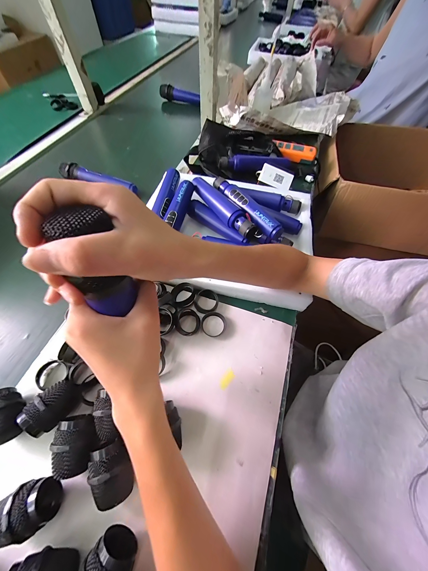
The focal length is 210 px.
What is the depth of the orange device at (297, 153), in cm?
61.6
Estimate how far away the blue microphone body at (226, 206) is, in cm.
42.2
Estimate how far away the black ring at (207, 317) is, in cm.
37.0
